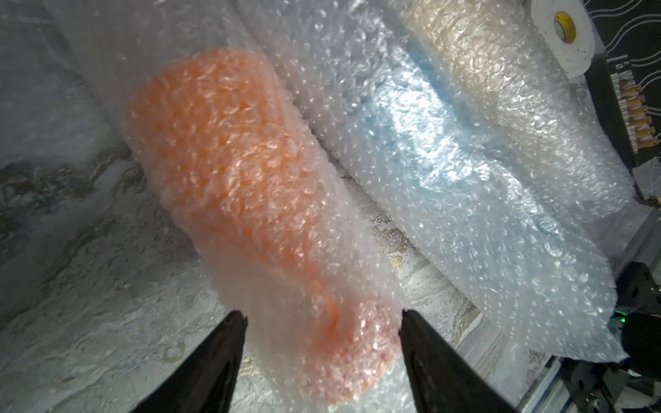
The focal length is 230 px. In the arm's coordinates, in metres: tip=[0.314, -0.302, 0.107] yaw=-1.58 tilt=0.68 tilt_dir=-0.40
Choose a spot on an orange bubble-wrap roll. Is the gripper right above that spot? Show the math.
Orange bubble-wrap roll: pixel (228, 150)
Going straight down, the gripper lands at: (292, 282)
Gap right in the image ≈ -0.042 m
Gap up in the image ≈ 0.069 m
Image right, in the arm's axes = (cos(yaw), sin(yaw)) = (cos(-1.58), sin(-1.58)) = (-0.009, -1.000)
Image up, in the arm's axes = (-sin(yaw), cos(yaw)) = (1.000, -0.009)
Move = gap right × image right + gap up × image up = -0.042 × (-0.009, -1.000) + 0.069 × (1.000, -0.009) = (0.069, 0.041) m
New position = tip + move = (0.314, -0.302) + (0.069, 0.041) = (0.383, -0.261) m
Distance to move = √(0.069² + 0.041²) = 0.080 m
Lined up (within 0.02 m)? 0.080 ≥ 0.02, so no
